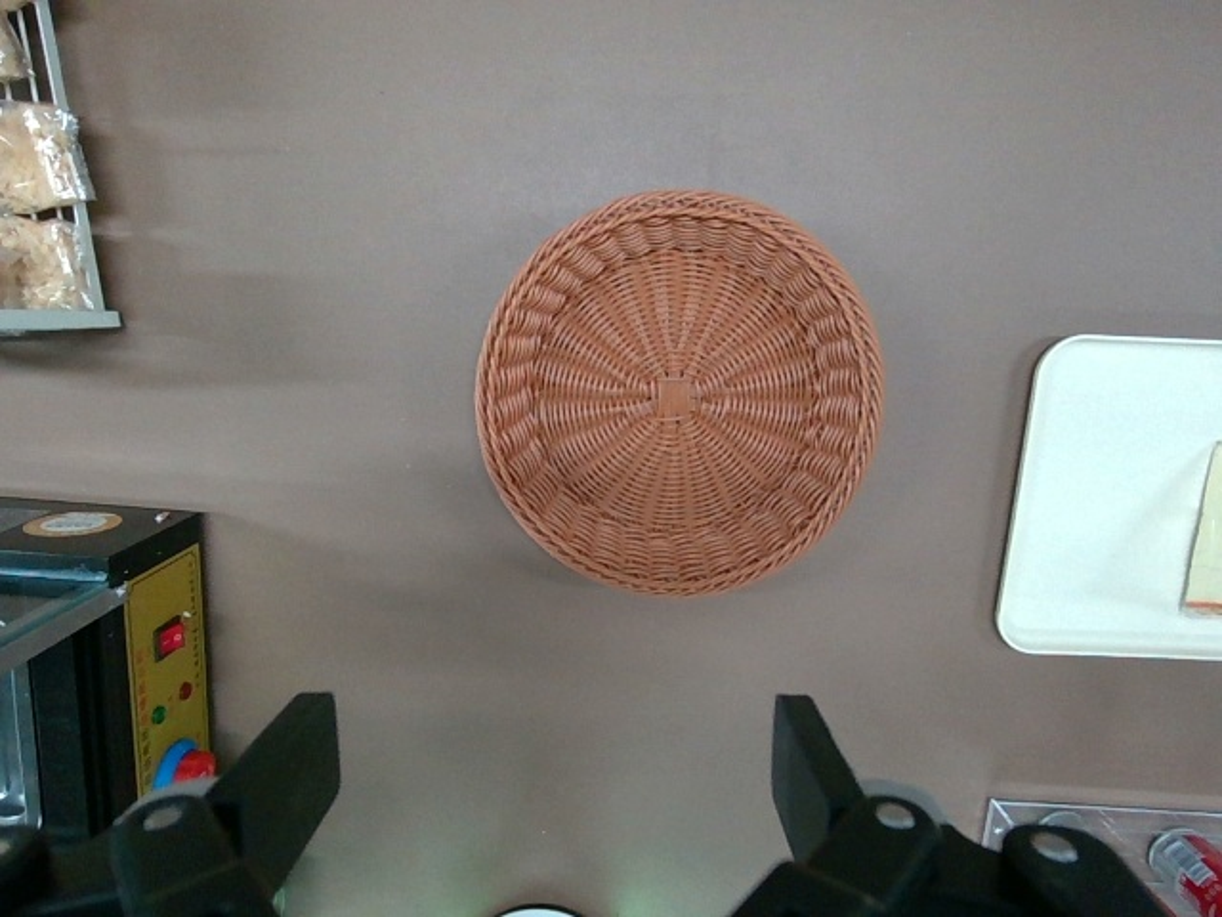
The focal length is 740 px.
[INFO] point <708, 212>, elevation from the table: 6.1 cm
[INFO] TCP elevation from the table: 43.9 cm
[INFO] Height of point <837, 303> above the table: 5.4 cm
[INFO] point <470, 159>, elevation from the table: 0.0 cm
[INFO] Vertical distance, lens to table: 58.8 cm
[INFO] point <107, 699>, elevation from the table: 12.9 cm
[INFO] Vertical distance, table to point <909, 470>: 0.0 cm
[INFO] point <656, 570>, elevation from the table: 4.1 cm
